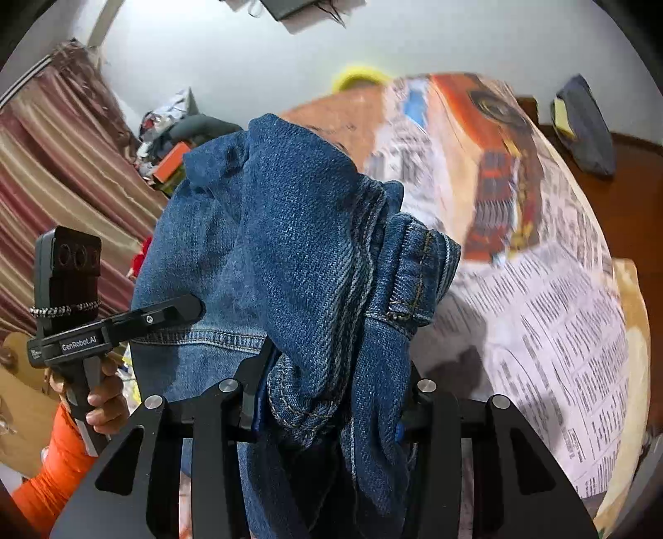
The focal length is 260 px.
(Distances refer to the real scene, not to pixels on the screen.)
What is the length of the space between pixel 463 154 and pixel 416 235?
1.174 ft

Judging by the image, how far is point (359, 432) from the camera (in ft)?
0.237

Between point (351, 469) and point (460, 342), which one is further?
point (460, 342)

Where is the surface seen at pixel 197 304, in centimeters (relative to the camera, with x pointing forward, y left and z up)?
(15.6, 8.5, -2.0)

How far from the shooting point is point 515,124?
0.320 m

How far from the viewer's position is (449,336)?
0.207 metres

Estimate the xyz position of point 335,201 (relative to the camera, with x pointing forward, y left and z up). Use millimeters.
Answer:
(88, -4, 26)

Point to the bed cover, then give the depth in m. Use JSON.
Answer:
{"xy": [539, 290], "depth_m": 0.179}

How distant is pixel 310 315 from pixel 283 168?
5.5cm

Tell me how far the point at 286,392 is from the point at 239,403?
1.6cm

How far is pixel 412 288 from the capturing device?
0.085 meters

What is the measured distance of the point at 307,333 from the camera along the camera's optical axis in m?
0.079

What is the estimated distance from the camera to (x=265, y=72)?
41.41 inches

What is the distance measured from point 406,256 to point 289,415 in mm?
68

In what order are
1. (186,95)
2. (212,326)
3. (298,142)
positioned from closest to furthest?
1. (298,142)
2. (212,326)
3. (186,95)

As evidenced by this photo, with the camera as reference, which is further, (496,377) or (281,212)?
(496,377)

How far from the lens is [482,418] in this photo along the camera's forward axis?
60mm

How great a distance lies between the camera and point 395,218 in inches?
3.65

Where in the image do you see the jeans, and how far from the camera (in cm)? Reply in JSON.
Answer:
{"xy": [290, 257], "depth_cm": 8.5}
